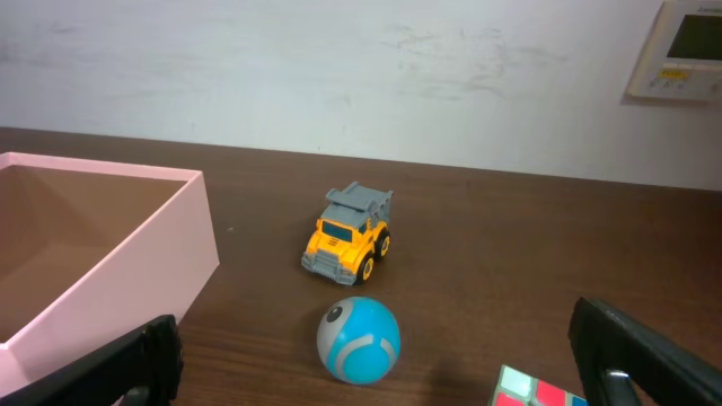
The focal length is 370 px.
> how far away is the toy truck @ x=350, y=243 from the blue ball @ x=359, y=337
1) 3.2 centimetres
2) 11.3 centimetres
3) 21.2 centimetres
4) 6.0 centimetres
2) 11.3 centimetres
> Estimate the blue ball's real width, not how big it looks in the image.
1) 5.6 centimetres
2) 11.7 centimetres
1) 5.6 centimetres
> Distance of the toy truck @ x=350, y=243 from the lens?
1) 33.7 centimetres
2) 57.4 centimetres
1) 33.7 centimetres
